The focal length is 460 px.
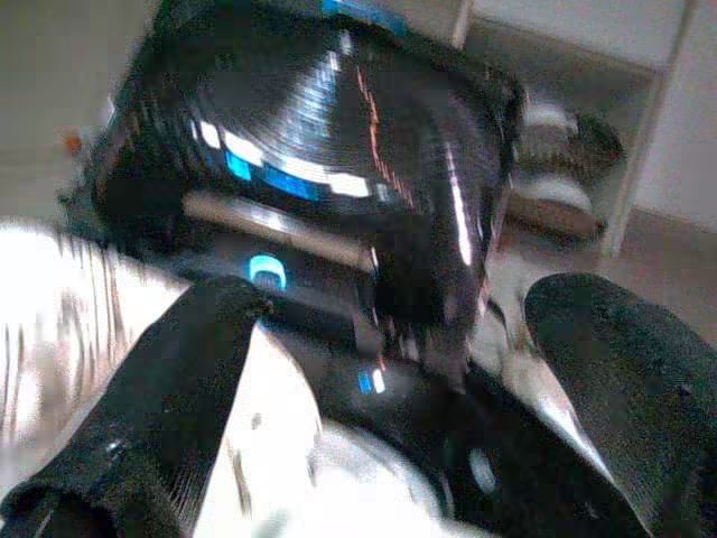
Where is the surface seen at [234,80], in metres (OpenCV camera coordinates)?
(-0.138, -0.204, 0.504)

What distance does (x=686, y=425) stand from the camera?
2.43 inches

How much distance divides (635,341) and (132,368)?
0.255 feet

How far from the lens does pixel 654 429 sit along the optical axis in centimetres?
6.7

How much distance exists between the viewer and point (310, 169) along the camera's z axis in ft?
1.68

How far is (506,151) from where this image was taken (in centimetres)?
53.1

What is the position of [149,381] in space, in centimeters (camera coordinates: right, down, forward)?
(-3.1, 1.7, 6.6)

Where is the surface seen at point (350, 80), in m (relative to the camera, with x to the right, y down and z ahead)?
(-0.010, -0.210, 0.520)

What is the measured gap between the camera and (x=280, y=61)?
0.52 meters

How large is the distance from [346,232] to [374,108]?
0.15m

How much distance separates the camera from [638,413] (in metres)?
0.07

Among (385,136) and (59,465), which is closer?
(59,465)

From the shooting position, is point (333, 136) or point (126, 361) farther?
point (333, 136)

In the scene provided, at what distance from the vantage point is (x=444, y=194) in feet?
1.68

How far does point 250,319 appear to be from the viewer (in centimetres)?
9.8

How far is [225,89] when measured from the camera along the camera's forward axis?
50.0cm

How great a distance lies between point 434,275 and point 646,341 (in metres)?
0.44

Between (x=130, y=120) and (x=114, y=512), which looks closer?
(x=114, y=512)

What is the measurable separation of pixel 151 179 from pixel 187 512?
0.49m

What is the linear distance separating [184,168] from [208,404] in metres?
0.47

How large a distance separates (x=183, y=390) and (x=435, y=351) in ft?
1.46
